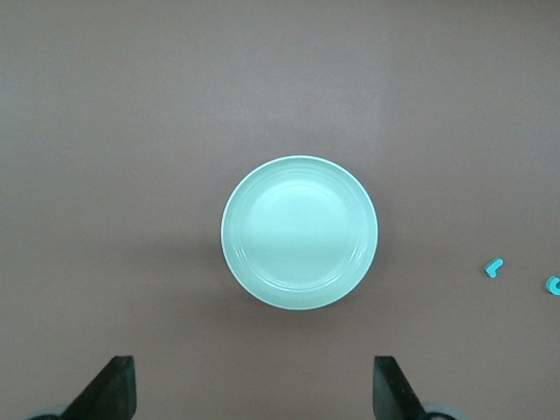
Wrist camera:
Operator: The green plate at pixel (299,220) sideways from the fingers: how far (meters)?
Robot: 0.035 meters to the right, approximately.
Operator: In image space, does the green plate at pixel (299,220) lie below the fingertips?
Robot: No.
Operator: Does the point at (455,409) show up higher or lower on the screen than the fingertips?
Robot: The point at (455,409) is lower in the image.
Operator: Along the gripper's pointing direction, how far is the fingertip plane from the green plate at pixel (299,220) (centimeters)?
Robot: 36.7 centimeters in the pointing direction.
